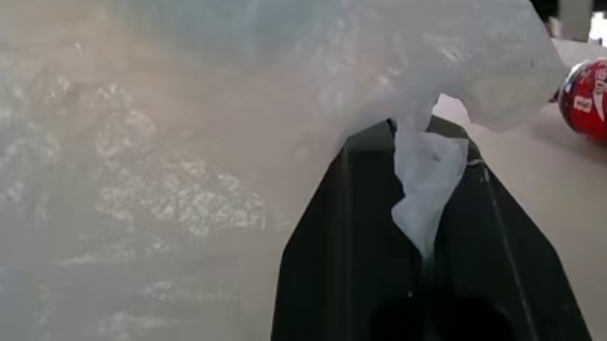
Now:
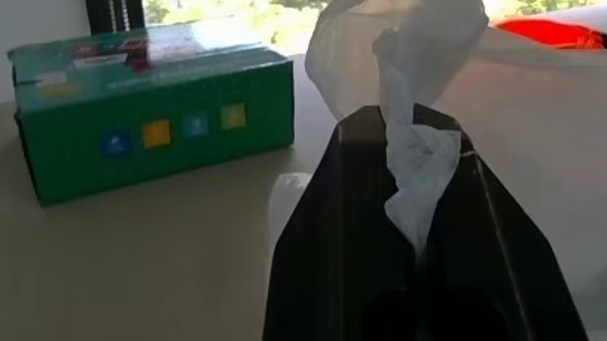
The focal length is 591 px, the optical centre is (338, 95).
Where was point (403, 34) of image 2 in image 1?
moved
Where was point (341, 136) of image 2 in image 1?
on the gripper
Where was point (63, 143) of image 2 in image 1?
out of view
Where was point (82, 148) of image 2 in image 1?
out of view
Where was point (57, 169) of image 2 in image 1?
out of view
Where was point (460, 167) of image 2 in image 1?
on the gripper
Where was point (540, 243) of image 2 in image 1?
on the gripper
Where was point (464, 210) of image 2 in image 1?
on the gripper
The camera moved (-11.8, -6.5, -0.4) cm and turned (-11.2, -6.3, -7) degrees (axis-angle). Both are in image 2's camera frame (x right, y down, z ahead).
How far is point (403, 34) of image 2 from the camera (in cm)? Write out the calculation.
In image 1: it moved, so can't triangulate
Estimated depth ≈ 10.1 cm
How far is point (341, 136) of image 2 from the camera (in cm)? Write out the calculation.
In image 1: it moves with the camera, so can't triangulate
Estimated depth ≈ 7.8 cm
